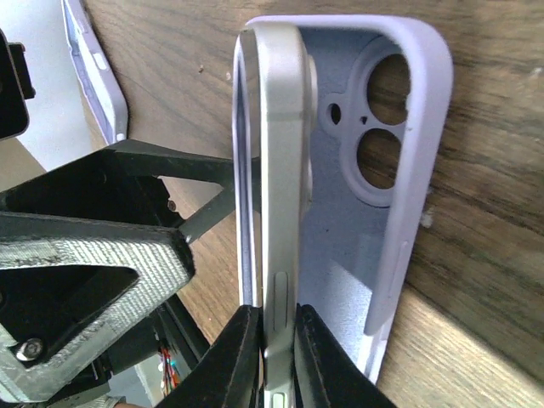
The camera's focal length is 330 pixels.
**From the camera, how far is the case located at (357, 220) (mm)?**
Roughly 100 mm.

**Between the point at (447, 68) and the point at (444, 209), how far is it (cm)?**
Roughly 3.3 cm.

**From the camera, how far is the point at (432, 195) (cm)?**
Roughly 8.3 cm.

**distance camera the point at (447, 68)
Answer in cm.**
Roughly 6.5 cm.

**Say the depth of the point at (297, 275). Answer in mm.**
Roughly 72 mm.

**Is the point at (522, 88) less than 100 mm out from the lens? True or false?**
True.

